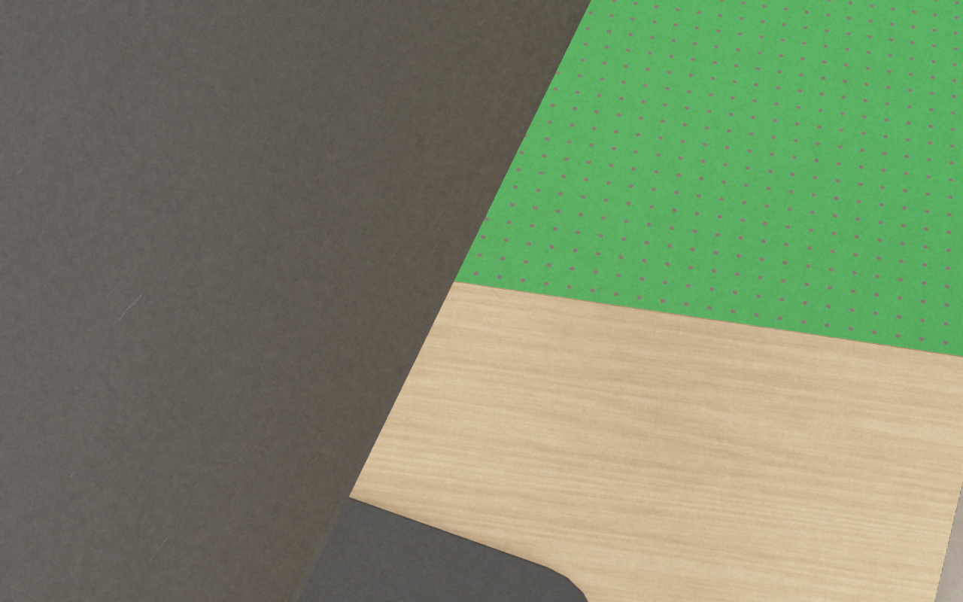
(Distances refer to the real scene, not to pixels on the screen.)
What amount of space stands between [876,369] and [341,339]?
30.0 cm

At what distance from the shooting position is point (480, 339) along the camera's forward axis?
88.2 cm

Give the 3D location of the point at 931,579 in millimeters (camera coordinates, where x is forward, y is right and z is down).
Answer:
(830, 160, 99)

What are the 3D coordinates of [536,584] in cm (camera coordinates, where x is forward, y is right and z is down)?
(80.9, 1.9, 9.8)

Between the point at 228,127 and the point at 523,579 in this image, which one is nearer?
the point at 228,127

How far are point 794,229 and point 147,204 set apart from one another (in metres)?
1.426

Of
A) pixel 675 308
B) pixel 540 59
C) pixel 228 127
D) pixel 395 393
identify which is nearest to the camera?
pixel 228 127

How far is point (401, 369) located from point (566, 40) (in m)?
0.160

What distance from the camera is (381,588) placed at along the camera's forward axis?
80.5 centimetres

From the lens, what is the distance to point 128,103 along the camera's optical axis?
0.427 m

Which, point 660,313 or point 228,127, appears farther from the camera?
point 660,313

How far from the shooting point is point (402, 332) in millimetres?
726

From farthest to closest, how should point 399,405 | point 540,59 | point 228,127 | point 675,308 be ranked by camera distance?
1. point 675,308
2. point 399,405
3. point 540,59
4. point 228,127

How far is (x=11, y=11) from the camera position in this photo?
0.364 m

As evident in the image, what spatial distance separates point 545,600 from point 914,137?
46.34 inches

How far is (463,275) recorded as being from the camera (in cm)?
180.3

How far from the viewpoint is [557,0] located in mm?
797

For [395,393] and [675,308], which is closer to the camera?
[395,393]

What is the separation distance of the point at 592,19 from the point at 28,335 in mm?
1582

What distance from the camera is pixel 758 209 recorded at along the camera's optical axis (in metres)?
1.856

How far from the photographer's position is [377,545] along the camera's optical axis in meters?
0.815

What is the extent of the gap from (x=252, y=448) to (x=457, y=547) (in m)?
0.232

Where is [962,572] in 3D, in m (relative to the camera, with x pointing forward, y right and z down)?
(0.318, 0.065, 0.037)
